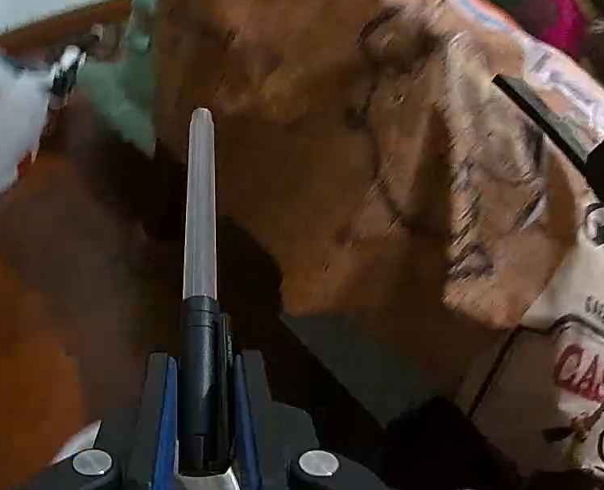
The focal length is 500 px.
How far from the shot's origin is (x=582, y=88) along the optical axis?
53.8 cm

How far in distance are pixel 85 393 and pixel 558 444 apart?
1.838 ft

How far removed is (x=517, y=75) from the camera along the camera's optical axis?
17.93 inches

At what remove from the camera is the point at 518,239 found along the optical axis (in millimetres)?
387

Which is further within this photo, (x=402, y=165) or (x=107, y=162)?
(x=107, y=162)

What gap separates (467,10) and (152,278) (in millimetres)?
571

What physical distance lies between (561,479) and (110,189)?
0.772m

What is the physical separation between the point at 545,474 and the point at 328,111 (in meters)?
0.387

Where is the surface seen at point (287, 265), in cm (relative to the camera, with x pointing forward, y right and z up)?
(43.2, -1.2, -1.7)

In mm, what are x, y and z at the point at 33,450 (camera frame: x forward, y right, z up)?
(519, -329, -266)

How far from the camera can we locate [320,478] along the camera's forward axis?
7.6cm

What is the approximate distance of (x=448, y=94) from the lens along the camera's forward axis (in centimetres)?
34.3

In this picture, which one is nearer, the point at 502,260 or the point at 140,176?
the point at 502,260

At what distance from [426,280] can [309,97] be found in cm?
17.9

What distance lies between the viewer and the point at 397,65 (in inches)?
14.33

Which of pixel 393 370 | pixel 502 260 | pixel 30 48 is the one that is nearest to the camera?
pixel 502 260

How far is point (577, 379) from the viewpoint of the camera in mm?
357

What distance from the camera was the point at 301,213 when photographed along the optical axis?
0.427m

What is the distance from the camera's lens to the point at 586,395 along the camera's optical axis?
35.8 cm

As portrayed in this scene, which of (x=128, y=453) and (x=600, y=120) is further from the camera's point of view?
(x=600, y=120)

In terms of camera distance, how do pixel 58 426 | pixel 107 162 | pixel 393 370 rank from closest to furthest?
pixel 58 426 < pixel 393 370 < pixel 107 162

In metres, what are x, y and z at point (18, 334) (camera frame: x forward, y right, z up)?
(0.596, -0.388, -0.127)

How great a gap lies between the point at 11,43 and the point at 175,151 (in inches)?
26.16
